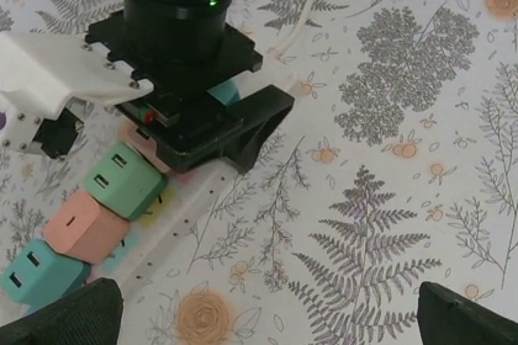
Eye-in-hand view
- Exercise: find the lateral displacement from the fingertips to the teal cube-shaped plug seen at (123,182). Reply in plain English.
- 0.10 metres to the left to line up with the teal cube-shaped plug seen at (123,182).
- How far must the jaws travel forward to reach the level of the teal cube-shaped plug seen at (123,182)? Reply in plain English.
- Roughly 0.15 metres.
